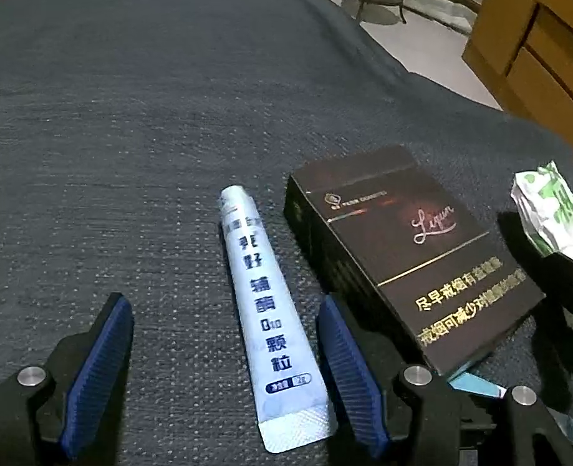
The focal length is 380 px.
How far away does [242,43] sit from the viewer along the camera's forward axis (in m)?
0.261

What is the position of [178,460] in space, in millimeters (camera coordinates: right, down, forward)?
(-30, 69, 98)

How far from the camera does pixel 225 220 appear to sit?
0.444ft

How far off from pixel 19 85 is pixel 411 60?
1528mm

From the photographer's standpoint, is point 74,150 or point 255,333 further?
point 74,150

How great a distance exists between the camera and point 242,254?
124 mm

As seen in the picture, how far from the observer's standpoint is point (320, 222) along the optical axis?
0.125 meters

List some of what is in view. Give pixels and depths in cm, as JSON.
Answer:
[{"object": "light blue sachet", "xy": [275, 320], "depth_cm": 11.3}, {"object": "black cigarette box", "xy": [406, 249], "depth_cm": 11.7}, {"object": "dark cloth-covered table", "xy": [39, 176], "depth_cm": 14.2}]

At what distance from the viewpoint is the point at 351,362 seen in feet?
0.297

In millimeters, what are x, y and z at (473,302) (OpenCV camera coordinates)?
(57, 21, 106)

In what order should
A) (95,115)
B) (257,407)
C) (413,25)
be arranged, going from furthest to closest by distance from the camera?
1. (413,25)
2. (95,115)
3. (257,407)

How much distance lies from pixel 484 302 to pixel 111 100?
186 millimetres

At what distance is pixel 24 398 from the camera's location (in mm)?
60

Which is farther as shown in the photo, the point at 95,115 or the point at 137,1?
the point at 137,1

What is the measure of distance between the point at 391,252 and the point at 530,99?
142.7 cm

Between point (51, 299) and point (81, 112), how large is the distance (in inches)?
3.94

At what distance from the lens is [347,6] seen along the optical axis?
1.595 meters

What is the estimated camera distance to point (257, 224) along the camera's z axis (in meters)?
0.132
